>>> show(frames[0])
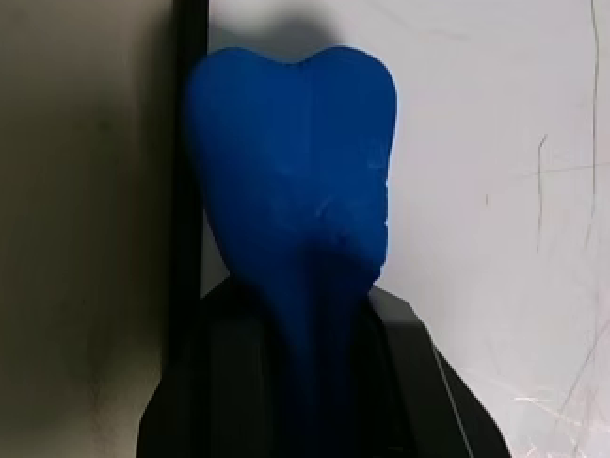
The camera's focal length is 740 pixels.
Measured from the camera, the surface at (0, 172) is 126 millimetres away.
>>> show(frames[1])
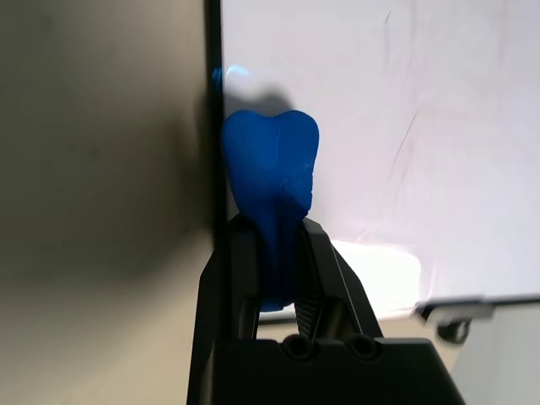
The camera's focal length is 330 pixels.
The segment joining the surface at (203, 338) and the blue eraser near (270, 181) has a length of 60 millimetres.
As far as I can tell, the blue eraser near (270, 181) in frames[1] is 118 millimetres from the camera.
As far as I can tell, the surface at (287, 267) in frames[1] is 115 millimetres from the camera.
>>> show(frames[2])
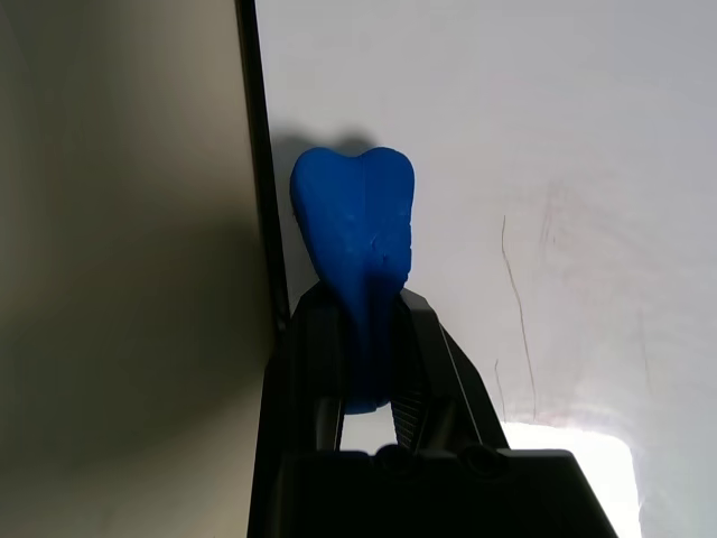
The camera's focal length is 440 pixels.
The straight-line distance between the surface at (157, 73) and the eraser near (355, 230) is 83 millimetres.
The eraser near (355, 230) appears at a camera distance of 119 millimetres.
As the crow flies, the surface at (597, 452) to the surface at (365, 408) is 98 millimetres.
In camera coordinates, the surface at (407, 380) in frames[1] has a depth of 60 millimetres.
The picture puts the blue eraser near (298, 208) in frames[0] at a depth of 122 millimetres.
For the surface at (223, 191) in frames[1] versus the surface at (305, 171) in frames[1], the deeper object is the surface at (223, 191) in frames[1].
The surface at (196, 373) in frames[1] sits 69 millimetres from the camera.
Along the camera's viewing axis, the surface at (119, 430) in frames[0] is 140 millimetres out.
